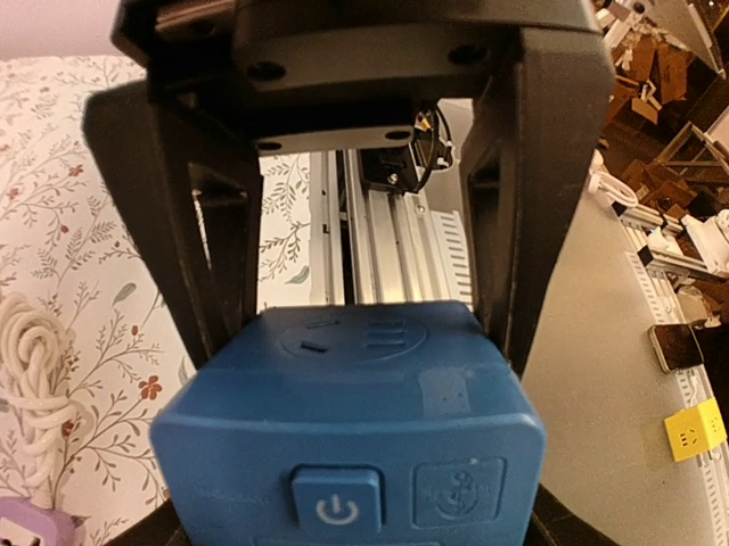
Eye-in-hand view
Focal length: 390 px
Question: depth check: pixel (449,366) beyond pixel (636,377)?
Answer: No

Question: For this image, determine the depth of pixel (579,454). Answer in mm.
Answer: Around 308 mm

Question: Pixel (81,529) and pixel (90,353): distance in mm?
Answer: Around 130 mm

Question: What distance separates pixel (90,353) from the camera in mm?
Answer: Around 239 mm

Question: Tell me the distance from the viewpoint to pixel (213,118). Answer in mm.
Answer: Around 87 mm

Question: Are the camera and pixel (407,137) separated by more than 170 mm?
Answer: No

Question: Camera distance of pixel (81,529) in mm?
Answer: Around 169 mm

